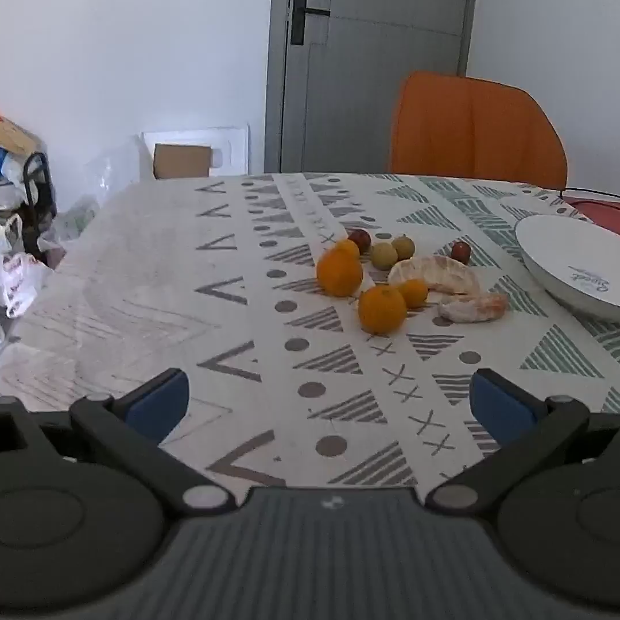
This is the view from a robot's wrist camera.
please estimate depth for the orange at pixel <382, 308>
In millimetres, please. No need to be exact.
321 millimetres
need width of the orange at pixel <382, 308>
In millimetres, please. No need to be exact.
37 millimetres
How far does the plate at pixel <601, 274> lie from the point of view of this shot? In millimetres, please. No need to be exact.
433 millimetres
